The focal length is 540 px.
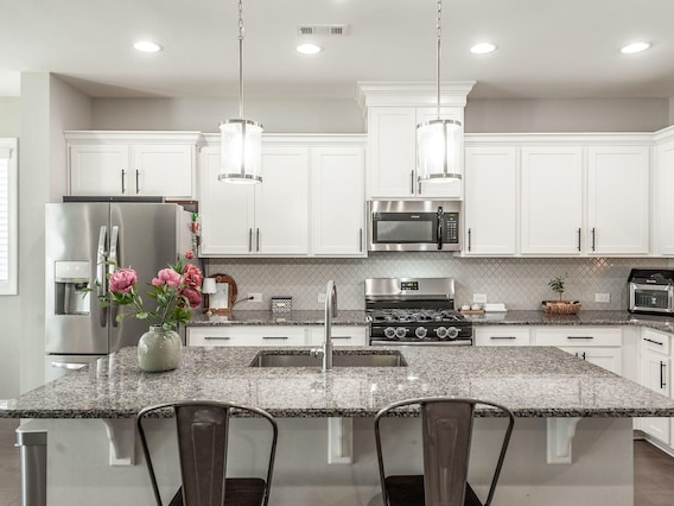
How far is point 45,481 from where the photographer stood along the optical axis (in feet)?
6.93

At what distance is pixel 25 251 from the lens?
415 centimetres

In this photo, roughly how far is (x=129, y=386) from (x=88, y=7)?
2140mm

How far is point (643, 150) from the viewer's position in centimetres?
433

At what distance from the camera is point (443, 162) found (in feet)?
7.03

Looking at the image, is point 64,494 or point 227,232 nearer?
point 64,494

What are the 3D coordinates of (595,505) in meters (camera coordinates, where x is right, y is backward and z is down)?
(1.01, -2.09, 0.98)

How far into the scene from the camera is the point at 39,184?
412cm

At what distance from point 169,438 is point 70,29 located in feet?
8.41

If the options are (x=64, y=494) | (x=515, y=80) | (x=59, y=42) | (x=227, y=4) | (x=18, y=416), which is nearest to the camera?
(x=18, y=416)

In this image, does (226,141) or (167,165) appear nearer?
(226,141)

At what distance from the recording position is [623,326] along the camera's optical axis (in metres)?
4.04

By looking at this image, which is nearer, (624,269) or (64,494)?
(64,494)

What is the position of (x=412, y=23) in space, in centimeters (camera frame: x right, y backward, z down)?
(44, -314, -134)

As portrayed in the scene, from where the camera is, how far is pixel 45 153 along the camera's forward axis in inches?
162

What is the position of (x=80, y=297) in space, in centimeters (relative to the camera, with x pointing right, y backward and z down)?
(-184, -388, 32)

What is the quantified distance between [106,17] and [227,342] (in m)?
2.31

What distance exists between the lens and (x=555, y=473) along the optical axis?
209 centimetres

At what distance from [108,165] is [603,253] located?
160 inches

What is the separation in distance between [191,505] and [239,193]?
10.1 feet

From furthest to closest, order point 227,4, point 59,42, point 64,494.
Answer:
point 59,42 → point 227,4 → point 64,494

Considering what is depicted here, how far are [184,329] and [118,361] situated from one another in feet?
5.23

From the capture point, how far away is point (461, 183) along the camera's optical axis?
4.32m
